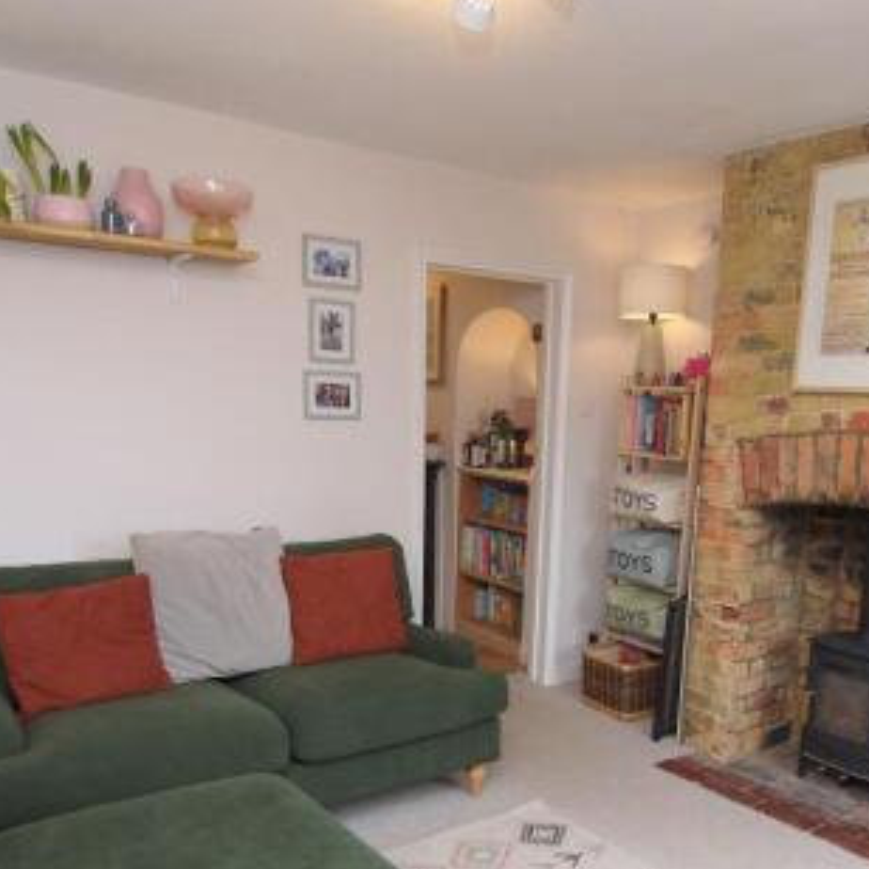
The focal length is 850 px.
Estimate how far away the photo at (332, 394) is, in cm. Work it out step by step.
Edges: (303, 394), (361, 394)
Real size ≈ 21.8 cm
Size in pixels = 361 - 303 = 58 px
Distance = focal length · real size / size in pixels = 850 · 21.8 / 58 = 319.5 cm
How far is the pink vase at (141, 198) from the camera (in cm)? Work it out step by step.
Edges: (123, 166), (157, 238)
Real size ≈ 24.4 cm
Size in pixels = √((157 - 123)² + (238 - 166)²) = 80 px
Distance = focal length · real size / size in pixels = 850 · 24.4 / 80 = 259.2 cm
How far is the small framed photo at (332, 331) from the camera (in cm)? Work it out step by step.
Edges: (332, 298), (332, 364)
Real size ≈ 24.8 cm
Size in pixels = 364 - 298 = 66 px
Distance = focal length · real size / size in pixels = 850 · 24.8 / 66 = 319.4 cm
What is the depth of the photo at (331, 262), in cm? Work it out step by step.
Edges: (302, 262), (361, 262)
Real size ≈ 21.8 cm
Size in pixels = 361 - 302 = 59 px
Distance = focal length · real size / size in pixels = 850 · 21.8 / 59 = 314.1 cm
